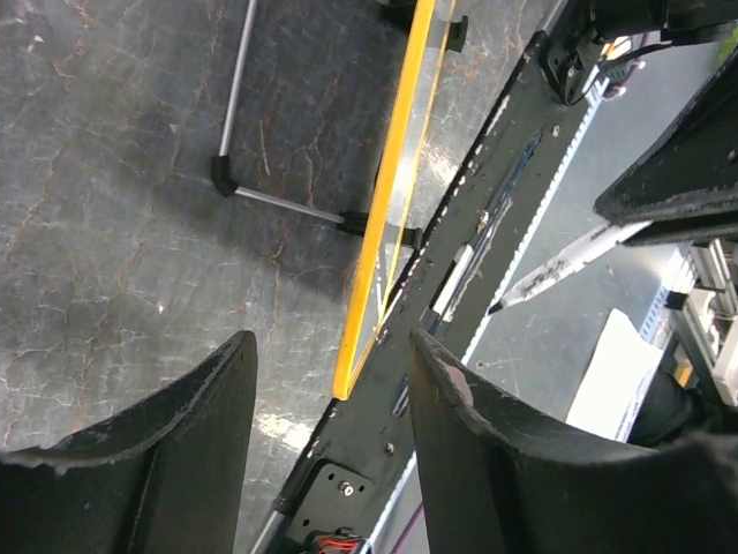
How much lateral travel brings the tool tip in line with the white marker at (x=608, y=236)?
Roughly 10.1 centimeters right.
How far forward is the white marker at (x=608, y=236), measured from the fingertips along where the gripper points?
That'd be 4.4 centimeters.
